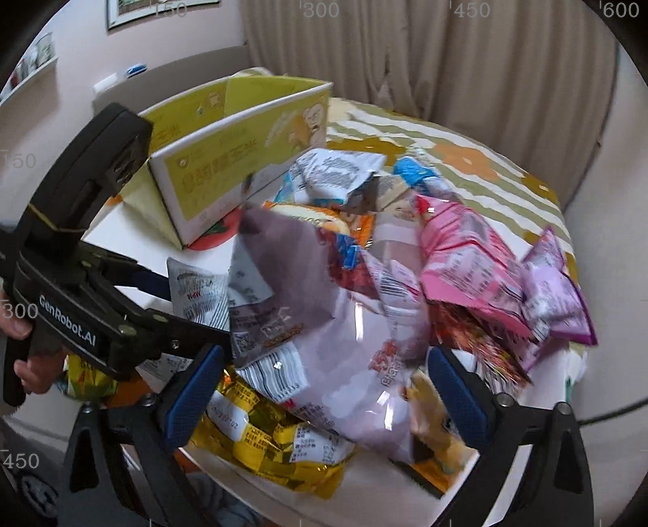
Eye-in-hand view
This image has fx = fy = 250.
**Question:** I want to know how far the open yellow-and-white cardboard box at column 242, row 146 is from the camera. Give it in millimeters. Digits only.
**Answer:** 238

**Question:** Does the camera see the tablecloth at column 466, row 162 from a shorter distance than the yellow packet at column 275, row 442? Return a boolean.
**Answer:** False

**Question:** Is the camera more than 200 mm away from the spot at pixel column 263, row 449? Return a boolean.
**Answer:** False

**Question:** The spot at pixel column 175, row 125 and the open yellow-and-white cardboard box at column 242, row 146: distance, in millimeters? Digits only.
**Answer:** 252

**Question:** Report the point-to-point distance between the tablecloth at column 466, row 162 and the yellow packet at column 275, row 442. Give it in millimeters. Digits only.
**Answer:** 1022

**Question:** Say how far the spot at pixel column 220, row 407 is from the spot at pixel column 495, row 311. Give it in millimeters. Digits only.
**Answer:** 182

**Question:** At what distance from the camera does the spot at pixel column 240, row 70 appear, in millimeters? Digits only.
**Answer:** 1109

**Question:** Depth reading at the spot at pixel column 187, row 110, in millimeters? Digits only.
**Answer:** 340

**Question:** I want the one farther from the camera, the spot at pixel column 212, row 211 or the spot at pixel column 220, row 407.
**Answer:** spot at pixel column 212, row 211

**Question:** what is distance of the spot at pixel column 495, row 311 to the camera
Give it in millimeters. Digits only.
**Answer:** 143

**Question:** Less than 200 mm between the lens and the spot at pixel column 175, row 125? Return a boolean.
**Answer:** False

